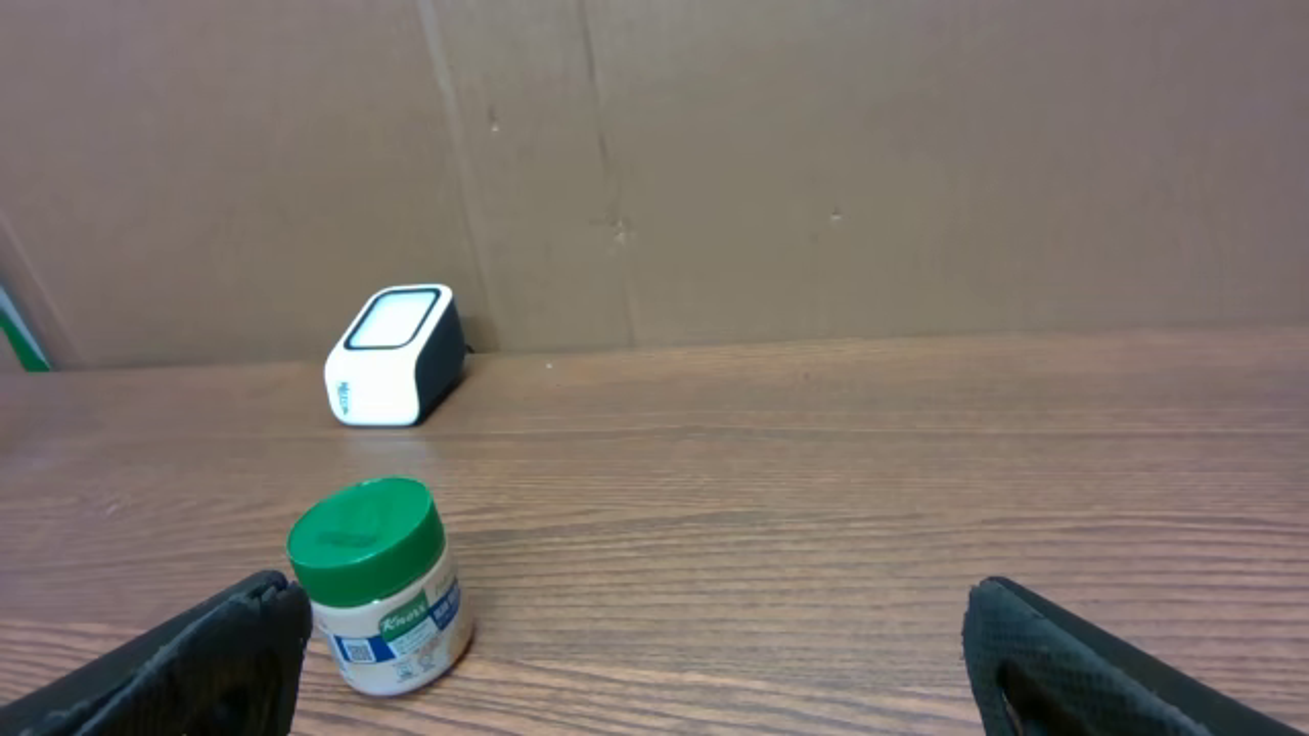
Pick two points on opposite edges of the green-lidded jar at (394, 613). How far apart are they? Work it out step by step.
True size: about 10.0 cm
Endpoints: (345, 489), (423, 684)
Size in pixels = sqrt((423 - 345)^2 + (684 - 489)^2) = 210 px
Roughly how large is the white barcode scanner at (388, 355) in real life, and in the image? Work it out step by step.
True size: about 11.5 cm
Endpoints: (330, 355), (463, 355)
Size in pixels = 463 - 330 = 133 px
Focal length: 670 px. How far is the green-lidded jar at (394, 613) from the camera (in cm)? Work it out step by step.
Distance from the camera = focal length * true size / size in pixels = 670 * 10.0 / 210 = 31.9 cm
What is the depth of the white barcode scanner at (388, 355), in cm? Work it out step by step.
Distance from the camera = focal length * true size / size in pixels = 670 * 11.5 / 133 = 57.9 cm
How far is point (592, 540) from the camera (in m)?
0.403
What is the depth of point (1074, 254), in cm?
54.5
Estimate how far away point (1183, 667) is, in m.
0.275
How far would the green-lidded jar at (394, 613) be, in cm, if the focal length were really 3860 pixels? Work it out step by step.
Distance from the camera = focal length * true size / size in pixels = 3860 * 10.0 / 210 = 183.8 cm
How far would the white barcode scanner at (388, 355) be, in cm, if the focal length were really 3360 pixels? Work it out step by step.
Distance from the camera = focal length * true size / size in pixels = 3360 * 11.5 / 133 = 290.5 cm
